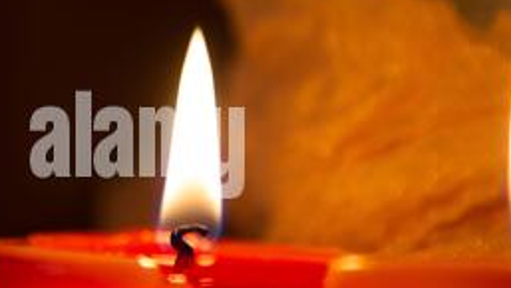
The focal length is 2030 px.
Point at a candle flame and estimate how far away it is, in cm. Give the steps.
Location: (193, 145)
Endpoints: (191, 223), (197, 28)
Size in the image = sqrt((197 - 191)**2 + (223 - 28)**2) = 195 px
True size ~ 2.9 cm
Distance from the camera = focal length * true size / size in the image = 2030 * 2.9 / 195 = 30.2 cm
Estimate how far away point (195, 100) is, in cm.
30.3
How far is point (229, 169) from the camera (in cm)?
37.2
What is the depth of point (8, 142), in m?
0.373
